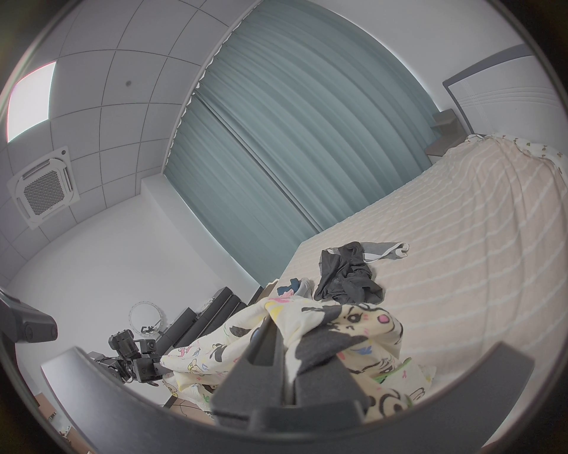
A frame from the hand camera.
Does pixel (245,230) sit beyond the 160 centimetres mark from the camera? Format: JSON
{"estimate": true}
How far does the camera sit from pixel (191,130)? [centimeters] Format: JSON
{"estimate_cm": 177}
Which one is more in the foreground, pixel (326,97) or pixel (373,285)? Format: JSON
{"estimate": "pixel (373,285)"}
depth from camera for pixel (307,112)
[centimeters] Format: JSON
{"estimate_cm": 124}
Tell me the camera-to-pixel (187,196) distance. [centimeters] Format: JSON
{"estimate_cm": 240}
